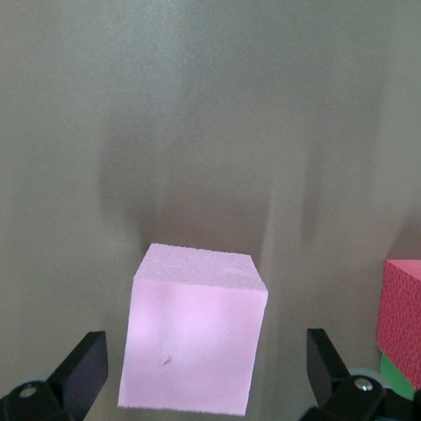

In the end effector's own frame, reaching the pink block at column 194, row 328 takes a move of 0.4 centimeters to the left, 1.5 centimeters up and 2.5 centimeters back.
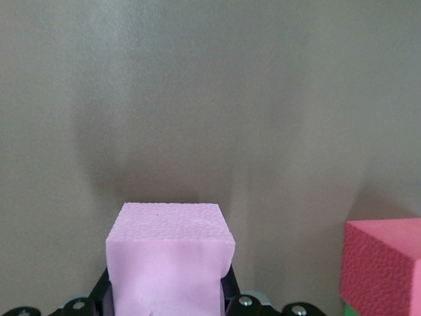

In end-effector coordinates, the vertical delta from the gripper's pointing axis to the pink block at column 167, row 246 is 2.9 centimeters up.
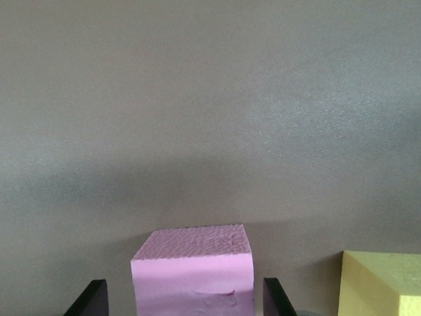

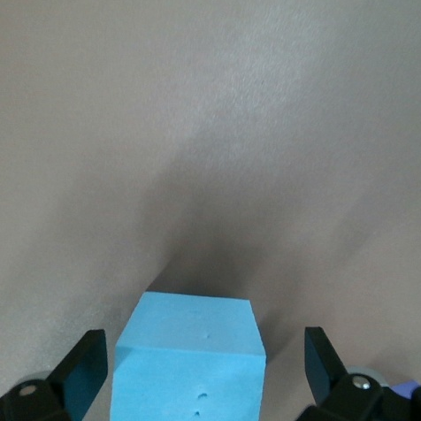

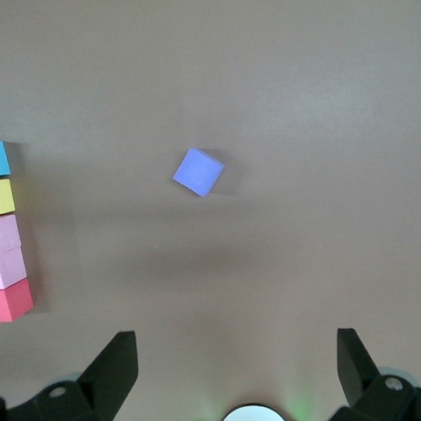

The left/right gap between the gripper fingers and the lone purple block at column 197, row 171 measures 8.7 centimeters to the left.
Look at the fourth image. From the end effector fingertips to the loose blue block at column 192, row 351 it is 3.0 centimeters.
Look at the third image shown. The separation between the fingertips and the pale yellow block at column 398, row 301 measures 10.5 centimeters.
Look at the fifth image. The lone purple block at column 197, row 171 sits 55.7 centimeters from the camera.
